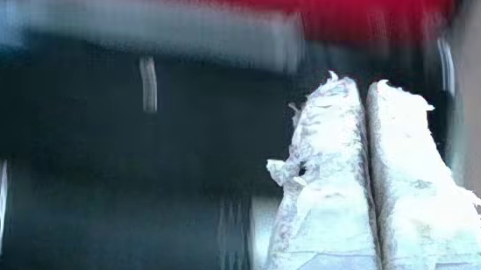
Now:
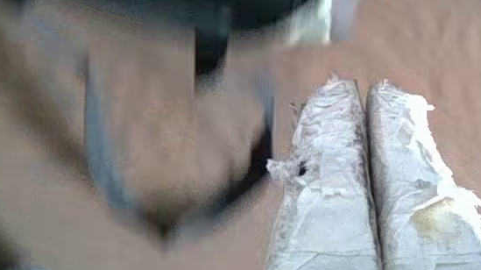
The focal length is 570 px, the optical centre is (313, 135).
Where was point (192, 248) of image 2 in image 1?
out of view
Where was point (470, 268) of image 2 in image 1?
on the gripper
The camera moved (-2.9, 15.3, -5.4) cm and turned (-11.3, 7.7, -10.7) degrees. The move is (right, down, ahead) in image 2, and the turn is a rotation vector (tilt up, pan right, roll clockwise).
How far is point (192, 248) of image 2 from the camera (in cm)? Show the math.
Same point in image 1: out of view, so can't triangulate
Estimated depth ≈ 51.0 cm
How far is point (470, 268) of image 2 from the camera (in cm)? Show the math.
Same point in image 1: it moves with the camera, so can't triangulate
Estimated depth ≈ 8.2 cm
